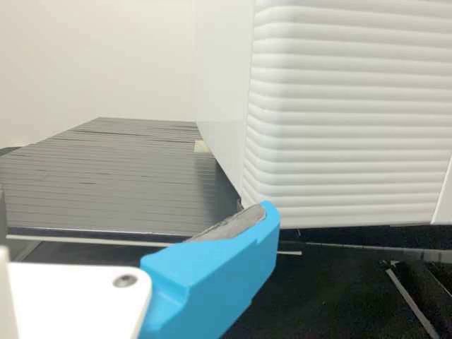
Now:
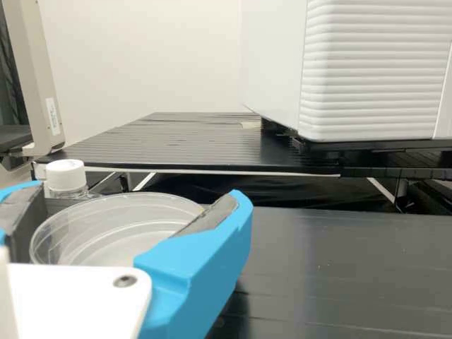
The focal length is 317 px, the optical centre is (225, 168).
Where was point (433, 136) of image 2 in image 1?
[432, 221]
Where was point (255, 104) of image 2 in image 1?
[204, 128]
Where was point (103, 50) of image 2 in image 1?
[38, 40]
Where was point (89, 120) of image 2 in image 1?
[22, 121]
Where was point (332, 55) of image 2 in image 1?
[290, 105]
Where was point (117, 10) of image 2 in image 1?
out of view
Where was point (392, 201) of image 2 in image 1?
hidden
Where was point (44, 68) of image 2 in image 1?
out of view
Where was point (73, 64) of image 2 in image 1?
[2, 55]
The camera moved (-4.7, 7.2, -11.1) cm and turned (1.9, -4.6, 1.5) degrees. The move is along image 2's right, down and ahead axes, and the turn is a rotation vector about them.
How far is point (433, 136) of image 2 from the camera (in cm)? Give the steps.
In image 1: (432, 221)
Lens distortion: small
With the camera's turn undone = (432, 221) rotated by (-1.9, 4.6, -1.5) degrees = (473, 229)
Shift in y = 229 - 136 = 93 px
Pixels from centre = 229 - 168 = 61 px
Depth = (focal length * move down - pixels from centre * move ahead) / shift = (317 * 7.2 - 61 * (-11.1)) / 93 = (2282.4 - (-677.1)) / 93 = 2959.5 / 93 = 31.8 cm
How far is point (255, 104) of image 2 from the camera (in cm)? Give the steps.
In image 1: (204, 128)
Lens distortion: small
With the camera's turn undone = (204, 128) rotated by (-1.9, 4.6, -1.5) degrees = (229, 139)
Shift in y = 139 - 104 = 35 px
Pixels from centre = 139 - 168 = -29 px
Depth = (focal length * move down - pixels from centre * move ahead) / shift = (317 * 7.2 - (-29) * (-11.1)) / 35 = (2282.4 - 321.9) / 35 = 1960.5 / 35 = 56.0 cm
